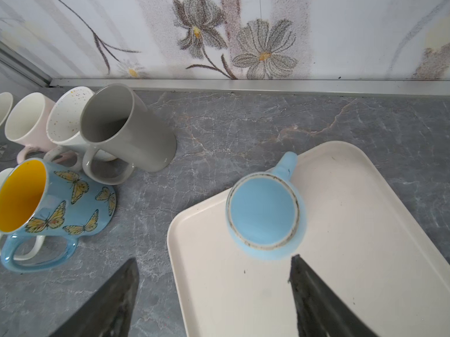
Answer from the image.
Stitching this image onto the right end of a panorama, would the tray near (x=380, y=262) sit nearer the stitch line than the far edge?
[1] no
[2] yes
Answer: 1
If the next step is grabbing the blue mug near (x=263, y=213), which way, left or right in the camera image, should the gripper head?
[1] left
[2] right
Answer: 2
